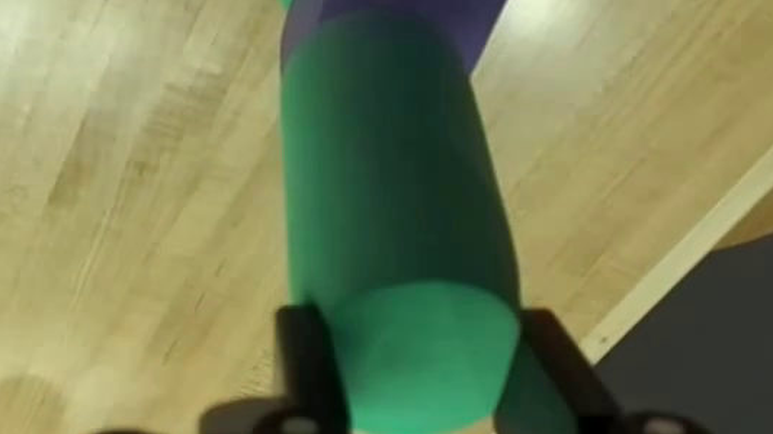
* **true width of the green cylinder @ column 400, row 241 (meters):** 0.035
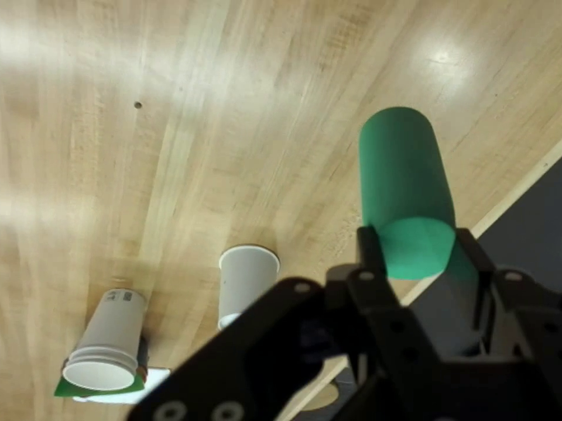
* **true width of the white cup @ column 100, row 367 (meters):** 0.073
